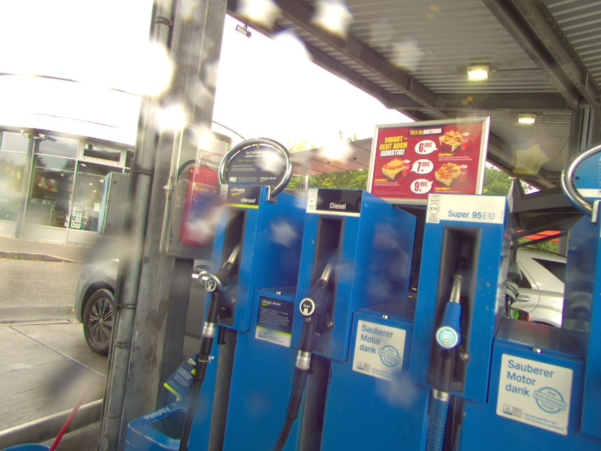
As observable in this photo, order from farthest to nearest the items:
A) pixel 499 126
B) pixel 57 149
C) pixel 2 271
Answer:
pixel 57 149, pixel 2 271, pixel 499 126

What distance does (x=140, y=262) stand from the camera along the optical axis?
144 inches

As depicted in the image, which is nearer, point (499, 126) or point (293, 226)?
point (499, 126)

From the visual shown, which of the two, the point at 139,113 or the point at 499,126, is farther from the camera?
the point at 139,113

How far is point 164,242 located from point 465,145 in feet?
5.02

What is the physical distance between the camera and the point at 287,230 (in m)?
1.53

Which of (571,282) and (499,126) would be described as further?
(571,282)

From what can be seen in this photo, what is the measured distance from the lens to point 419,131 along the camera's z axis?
126 cm

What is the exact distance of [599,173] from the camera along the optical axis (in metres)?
7.02

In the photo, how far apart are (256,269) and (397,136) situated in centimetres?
190

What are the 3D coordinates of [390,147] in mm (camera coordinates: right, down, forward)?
(361, -302, 1486)

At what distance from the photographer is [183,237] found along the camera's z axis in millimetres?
1881

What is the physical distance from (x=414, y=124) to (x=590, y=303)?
89 centimetres

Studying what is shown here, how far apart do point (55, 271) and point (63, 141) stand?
25.5 ft

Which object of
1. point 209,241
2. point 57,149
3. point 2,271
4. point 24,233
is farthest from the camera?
point 57,149

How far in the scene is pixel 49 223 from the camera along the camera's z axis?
13662 millimetres

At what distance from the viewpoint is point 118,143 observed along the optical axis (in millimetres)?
13688

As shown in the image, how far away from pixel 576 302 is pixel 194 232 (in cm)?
161

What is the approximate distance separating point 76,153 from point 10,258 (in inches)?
328

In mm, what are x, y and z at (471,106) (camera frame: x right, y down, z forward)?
(578, -387, 1251)

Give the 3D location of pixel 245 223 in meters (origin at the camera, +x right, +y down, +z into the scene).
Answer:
(-0.20, 0.00, 1.35)

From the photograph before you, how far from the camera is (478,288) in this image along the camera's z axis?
2151mm

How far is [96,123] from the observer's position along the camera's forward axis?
13113 mm
